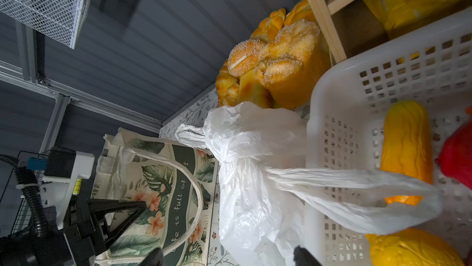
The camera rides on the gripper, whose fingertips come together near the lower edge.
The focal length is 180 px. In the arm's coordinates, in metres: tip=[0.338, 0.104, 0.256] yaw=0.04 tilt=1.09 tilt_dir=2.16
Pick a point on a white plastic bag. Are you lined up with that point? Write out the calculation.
White plastic bag: pixel (254, 138)
Where the gripper would land, going straight down: (327, 245)
Gap right in the image ≈ -0.031 m
Gap up in the image ≈ 0.103 m
Image right, in the arm's axes = (cos(yaw), sin(yaw)) = (cos(0.04), sin(0.04)) = (0.999, 0.040)
Image up, in the arm's axes = (-sin(yaw), cos(yaw)) = (-0.040, 0.999)
Move = gap right · image right + gap up · image up = -0.031 · (0.999, 0.040) + 0.103 · (-0.040, 0.999) = (-0.035, 0.102) m
New position = tip + move = (0.338, 0.104) + (-0.035, 0.102) = (0.303, 0.206) m
Length of the move = √((-0.035)² + 0.102²) = 0.108 m
Lined up (within 0.02 m)? 0.108 ≥ 0.02, so no
